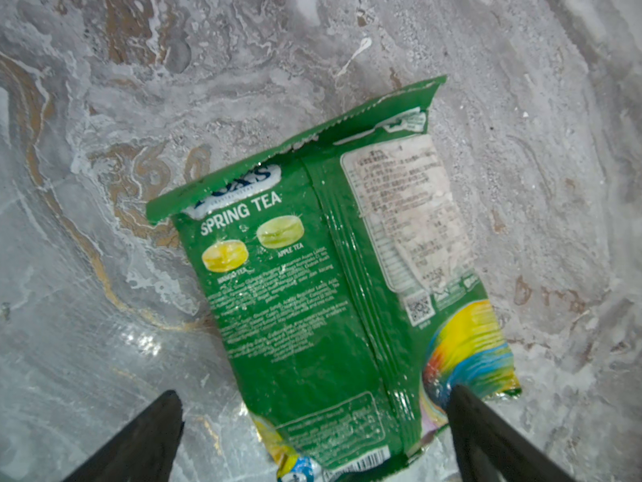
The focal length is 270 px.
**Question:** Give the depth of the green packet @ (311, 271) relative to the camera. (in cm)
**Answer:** 10.7 centimeters

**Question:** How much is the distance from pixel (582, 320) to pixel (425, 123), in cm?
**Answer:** 16.1 centimeters

